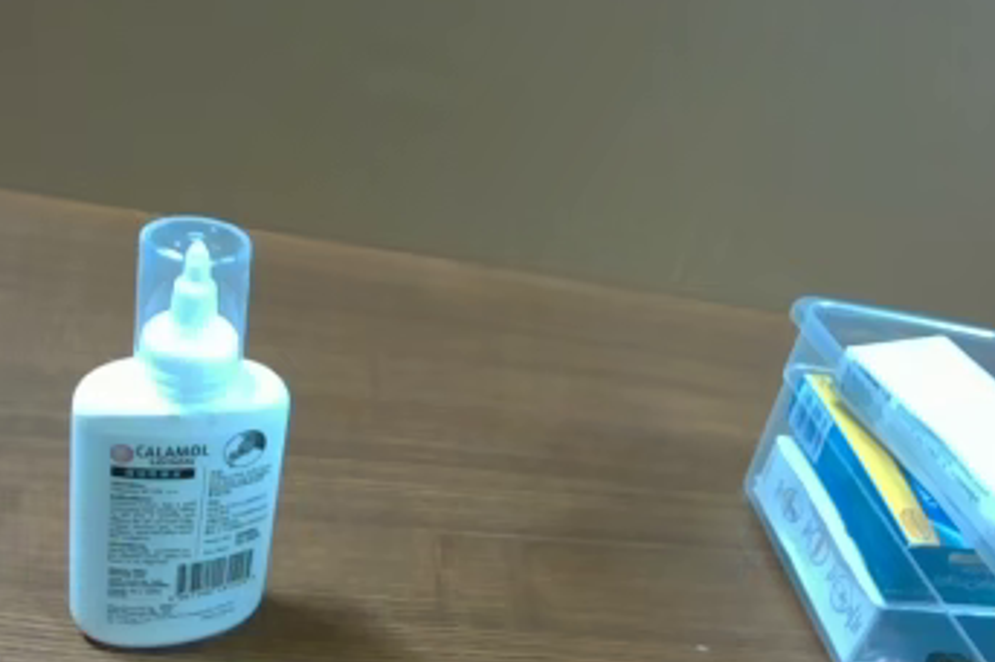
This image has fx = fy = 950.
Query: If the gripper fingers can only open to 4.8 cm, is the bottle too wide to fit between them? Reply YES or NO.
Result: YES.
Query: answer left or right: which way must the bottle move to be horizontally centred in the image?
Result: Right.
